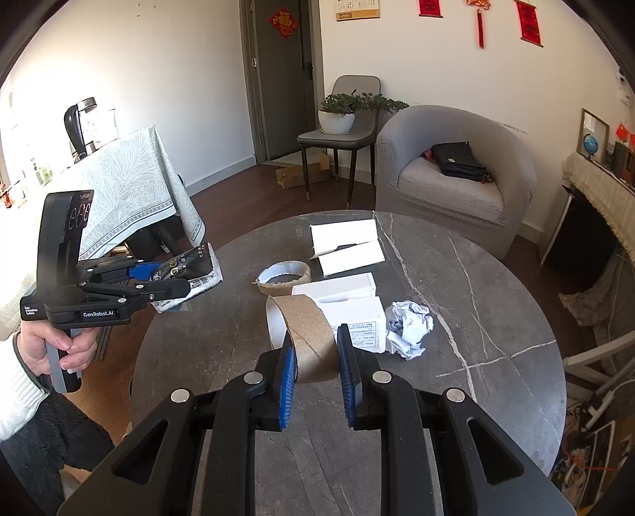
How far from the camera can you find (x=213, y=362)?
20.4cm

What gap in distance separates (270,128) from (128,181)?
6.729 feet

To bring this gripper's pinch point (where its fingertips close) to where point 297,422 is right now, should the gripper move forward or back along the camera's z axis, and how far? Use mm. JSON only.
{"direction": "forward", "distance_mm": 33}

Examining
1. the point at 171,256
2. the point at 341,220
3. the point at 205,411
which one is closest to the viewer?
the point at 205,411

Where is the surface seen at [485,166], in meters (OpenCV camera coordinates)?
(0.790, -0.475, 0.872)

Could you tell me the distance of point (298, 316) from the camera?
0.379 ft

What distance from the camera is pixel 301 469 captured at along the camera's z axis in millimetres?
133

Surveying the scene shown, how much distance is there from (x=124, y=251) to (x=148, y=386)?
5.327 ft

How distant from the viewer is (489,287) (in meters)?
0.251

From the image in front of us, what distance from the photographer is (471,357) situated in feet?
0.618

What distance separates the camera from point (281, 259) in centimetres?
31.1

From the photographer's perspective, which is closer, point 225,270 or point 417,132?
point 225,270

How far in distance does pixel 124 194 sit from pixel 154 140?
0.174m

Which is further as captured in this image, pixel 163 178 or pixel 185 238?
pixel 185 238

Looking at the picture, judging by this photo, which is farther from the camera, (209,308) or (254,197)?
(254,197)

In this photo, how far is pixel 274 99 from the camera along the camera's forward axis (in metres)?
2.023

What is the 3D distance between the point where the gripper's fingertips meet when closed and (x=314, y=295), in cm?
7.9

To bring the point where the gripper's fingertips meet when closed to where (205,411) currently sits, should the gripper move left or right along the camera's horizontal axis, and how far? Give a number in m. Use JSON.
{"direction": "left", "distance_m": 0.037}

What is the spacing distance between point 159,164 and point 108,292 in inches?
23.42

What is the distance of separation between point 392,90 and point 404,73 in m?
0.152

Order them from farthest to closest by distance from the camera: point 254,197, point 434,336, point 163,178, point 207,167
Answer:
point 207,167 > point 254,197 > point 163,178 > point 434,336

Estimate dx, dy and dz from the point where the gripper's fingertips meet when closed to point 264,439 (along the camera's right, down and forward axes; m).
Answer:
(-0.041, 0.096, 0.022)

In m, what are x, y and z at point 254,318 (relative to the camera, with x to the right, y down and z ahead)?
(-0.065, 0.053, 0.243)

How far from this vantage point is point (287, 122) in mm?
2286

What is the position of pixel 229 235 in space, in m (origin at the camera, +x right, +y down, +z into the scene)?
(-0.497, -0.182, 1.318)

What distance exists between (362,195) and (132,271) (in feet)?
5.096

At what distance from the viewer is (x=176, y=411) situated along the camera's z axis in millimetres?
54
